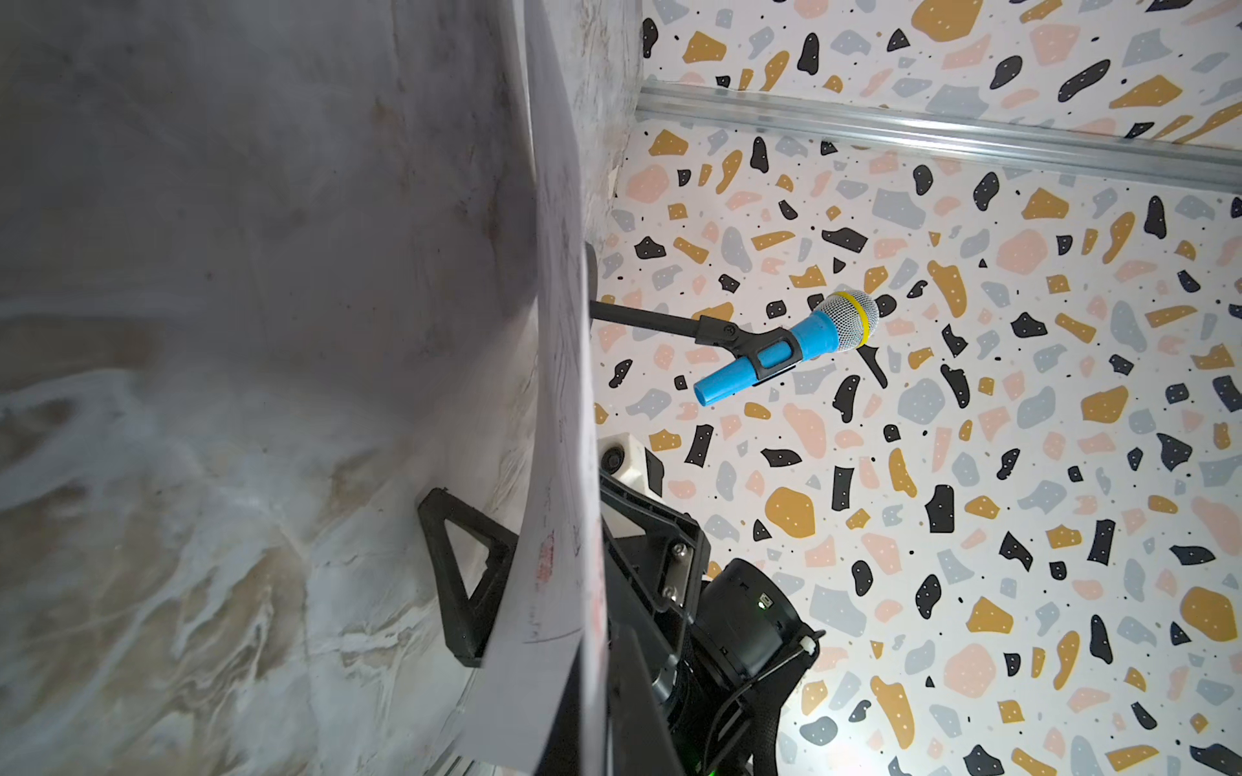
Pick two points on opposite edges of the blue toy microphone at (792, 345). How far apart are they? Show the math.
Physical size: about 17.4 cm
Edge pixels: (695, 395), (876, 304)
Size in the image = sqrt((876 - 695)^2 + (395 - 304)^2) = 203 px
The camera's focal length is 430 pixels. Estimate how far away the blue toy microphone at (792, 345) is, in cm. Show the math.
Depth = focal length * physical size / size in the image = 430 * 17.4 / 203 = 36.9 cm
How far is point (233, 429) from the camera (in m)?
0.117
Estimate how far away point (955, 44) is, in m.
0.476
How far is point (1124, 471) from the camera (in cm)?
53.3
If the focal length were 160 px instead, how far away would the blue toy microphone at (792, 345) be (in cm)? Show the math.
Depth = focal length * physical size / size in the image = 160 * 17.4 / 203 = 13.7 cm
